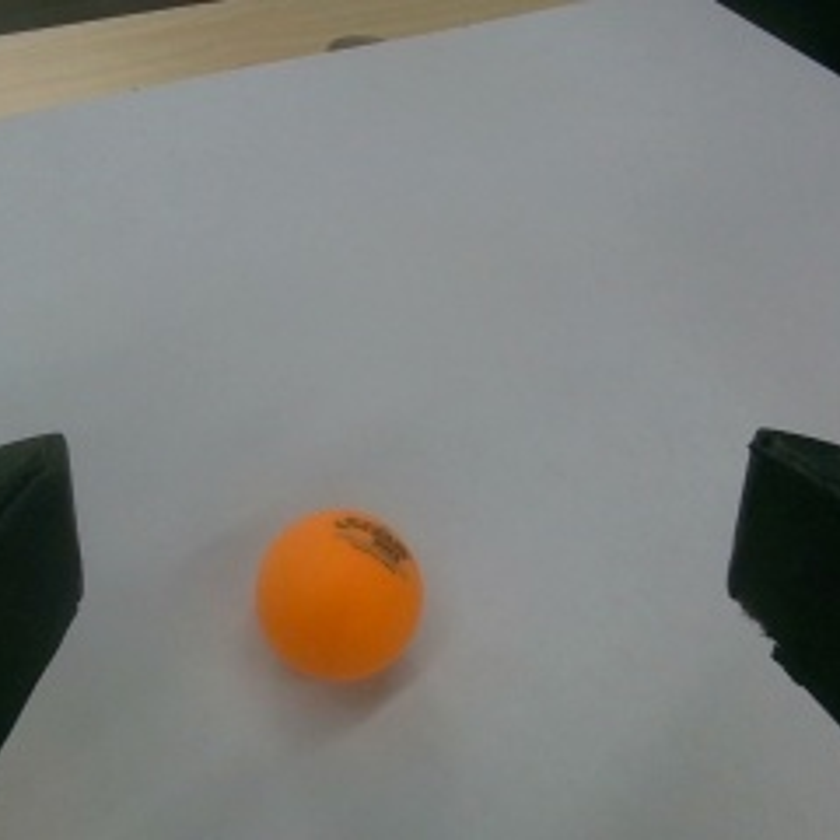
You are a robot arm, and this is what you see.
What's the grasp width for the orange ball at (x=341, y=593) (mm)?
38mm

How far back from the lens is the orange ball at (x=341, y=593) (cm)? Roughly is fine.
17cm

